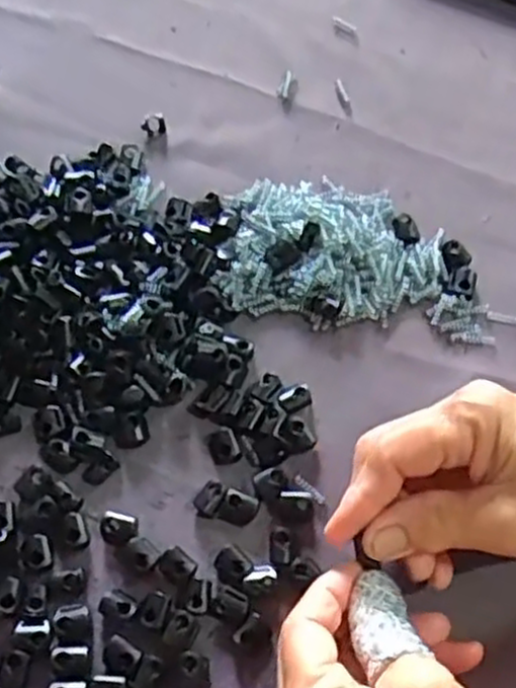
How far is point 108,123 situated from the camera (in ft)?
1.42

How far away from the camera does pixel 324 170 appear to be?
1.361ft

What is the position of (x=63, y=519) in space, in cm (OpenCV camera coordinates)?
(-8.2, 7.5, 33.2)

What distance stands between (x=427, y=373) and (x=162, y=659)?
0.559 feet

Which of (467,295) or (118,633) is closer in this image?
(118,633)

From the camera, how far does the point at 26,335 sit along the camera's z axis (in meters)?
0.36

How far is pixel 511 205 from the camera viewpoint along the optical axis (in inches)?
15.80

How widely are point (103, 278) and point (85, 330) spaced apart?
0.03 meters

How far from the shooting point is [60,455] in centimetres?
34.4

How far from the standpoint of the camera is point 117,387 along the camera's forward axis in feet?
1.16

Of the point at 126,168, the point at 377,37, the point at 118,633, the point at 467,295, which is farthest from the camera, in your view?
the point at 377,37

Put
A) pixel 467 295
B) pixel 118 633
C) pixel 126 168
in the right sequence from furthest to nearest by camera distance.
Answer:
pixel 126 168, pixel 467 295, pixel 118 633

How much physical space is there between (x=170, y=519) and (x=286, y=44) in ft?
0.90

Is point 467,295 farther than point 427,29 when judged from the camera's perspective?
No

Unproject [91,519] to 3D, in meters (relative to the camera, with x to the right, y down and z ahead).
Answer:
(-0.071, 0.076, 0.336)

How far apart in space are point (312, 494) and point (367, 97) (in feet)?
0.74

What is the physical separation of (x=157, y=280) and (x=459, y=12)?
0.25 meters

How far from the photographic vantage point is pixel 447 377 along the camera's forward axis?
0.36 m

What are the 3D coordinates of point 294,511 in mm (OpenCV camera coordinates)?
(16, 73, 332)

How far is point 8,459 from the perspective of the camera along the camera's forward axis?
1.152 feet

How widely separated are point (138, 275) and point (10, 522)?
0.13 m

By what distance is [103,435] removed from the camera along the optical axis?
1.143 ft
